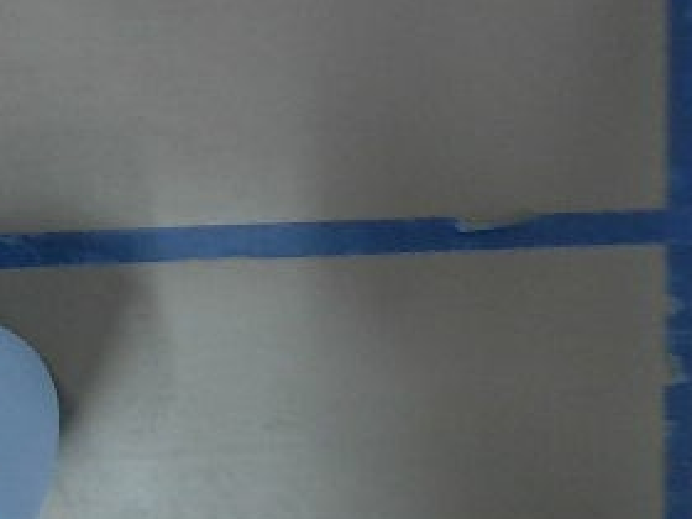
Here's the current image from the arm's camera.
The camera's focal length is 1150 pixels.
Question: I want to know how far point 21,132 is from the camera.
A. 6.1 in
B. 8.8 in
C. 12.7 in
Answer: C

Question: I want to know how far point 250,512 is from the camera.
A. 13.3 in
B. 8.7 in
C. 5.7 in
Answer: A

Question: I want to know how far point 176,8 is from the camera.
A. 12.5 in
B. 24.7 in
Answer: A

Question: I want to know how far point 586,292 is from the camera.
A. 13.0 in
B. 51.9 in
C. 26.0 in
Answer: A

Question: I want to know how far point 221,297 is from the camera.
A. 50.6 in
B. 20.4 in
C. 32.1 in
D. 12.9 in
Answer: D

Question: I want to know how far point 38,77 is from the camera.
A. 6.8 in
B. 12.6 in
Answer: B

